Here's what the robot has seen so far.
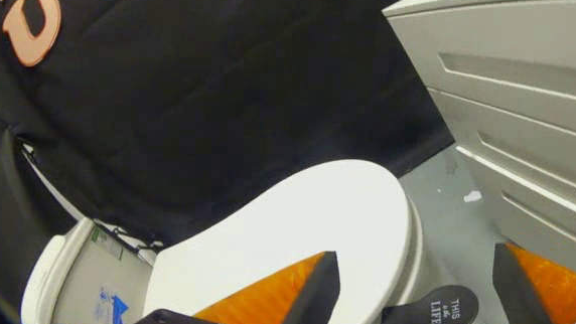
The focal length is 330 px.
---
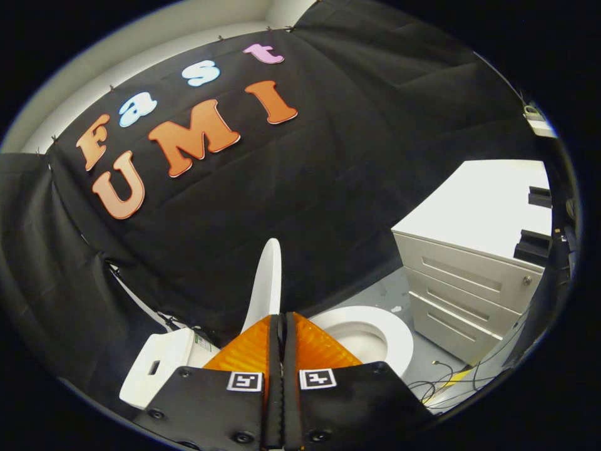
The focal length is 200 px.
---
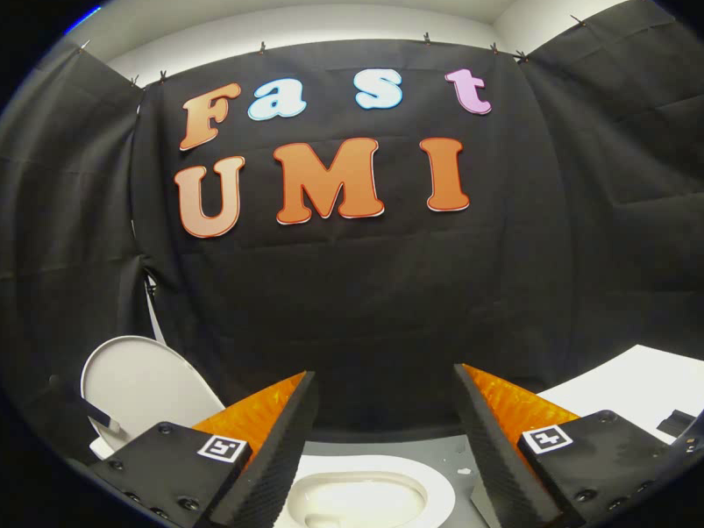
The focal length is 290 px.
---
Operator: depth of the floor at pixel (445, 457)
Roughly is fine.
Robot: Approximately 1040 mm.
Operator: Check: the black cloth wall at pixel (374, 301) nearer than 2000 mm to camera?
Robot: yes
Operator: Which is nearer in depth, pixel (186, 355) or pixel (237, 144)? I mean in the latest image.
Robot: It's pixel (237, 144).
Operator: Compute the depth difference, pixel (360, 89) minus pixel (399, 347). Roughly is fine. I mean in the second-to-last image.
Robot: Pixel (360, 89) sits 563 mm further back.
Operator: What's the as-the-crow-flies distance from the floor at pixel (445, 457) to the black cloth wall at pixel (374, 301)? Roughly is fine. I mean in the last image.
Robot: Just about 996 mm.
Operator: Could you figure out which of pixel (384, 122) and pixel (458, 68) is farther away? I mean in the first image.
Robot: Pixel (384, 122) is the farther one.
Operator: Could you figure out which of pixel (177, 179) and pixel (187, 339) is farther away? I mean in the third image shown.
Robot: Pixel (187, 339), by depth.
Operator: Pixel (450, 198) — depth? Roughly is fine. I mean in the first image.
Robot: The depth is 1017 mm.
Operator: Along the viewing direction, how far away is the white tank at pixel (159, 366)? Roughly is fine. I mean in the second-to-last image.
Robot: 300 mm from the camera.
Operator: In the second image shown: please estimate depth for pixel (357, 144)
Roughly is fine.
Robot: That's 1031 mm.
